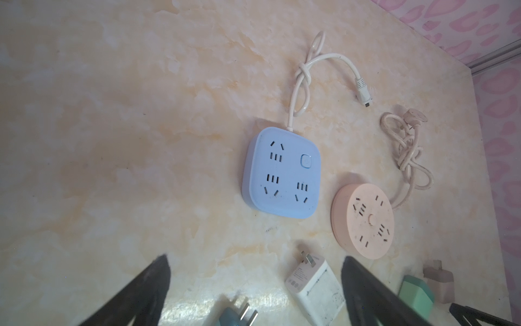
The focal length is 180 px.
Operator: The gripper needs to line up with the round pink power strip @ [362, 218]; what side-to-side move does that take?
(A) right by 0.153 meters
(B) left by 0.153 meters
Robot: A
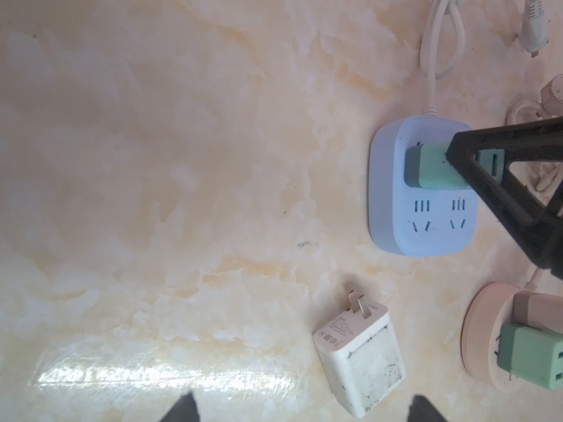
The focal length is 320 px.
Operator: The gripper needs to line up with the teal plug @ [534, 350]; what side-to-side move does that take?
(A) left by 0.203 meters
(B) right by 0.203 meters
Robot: B
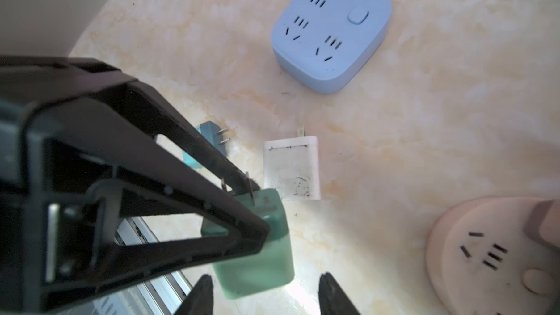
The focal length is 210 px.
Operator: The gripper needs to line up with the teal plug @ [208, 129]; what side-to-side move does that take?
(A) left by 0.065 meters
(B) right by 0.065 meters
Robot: A
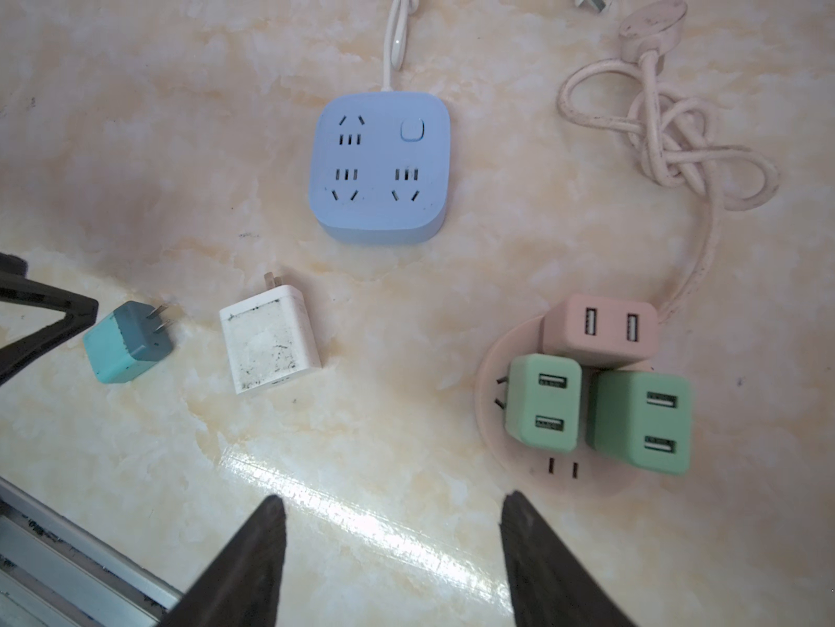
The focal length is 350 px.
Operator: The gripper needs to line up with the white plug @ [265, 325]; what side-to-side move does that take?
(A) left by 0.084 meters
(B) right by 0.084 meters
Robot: A
